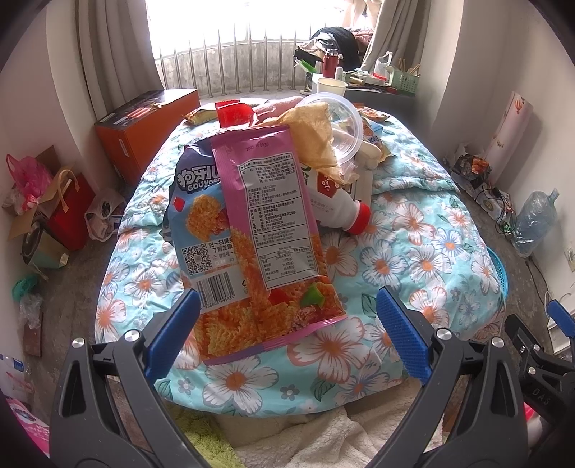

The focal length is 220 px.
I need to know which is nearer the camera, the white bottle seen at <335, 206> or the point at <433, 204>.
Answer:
white bottle seen at <335, 206>
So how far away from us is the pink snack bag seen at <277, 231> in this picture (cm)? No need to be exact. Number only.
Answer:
21
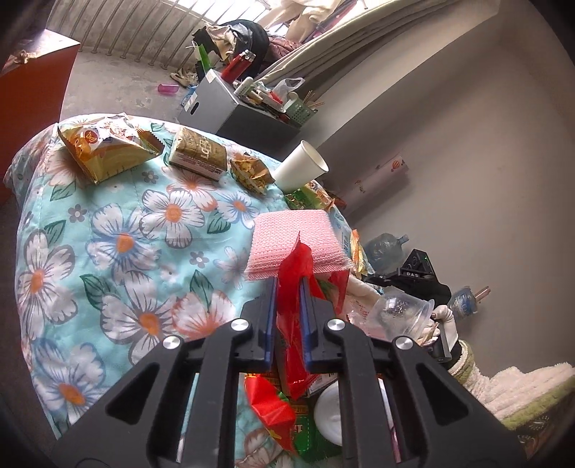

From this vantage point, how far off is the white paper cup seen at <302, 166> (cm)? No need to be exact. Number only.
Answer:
37
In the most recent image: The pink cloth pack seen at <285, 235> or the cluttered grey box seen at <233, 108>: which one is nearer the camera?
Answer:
pink cloth pack
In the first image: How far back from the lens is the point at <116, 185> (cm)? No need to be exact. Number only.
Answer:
103
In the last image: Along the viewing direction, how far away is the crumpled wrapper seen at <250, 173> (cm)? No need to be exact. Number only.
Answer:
30
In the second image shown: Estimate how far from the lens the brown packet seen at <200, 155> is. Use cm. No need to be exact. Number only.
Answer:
23
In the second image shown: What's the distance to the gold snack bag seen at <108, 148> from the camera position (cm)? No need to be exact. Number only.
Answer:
14
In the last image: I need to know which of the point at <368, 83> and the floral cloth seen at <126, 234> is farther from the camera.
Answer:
point at <368, 83>
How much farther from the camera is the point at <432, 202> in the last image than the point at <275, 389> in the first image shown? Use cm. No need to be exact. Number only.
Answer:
140
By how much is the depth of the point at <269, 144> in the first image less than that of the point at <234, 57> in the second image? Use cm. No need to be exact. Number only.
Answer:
78
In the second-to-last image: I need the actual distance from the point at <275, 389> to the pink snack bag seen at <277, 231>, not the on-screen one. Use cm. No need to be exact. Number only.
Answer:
15
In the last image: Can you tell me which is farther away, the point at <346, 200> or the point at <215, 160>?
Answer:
point at <346, 200>
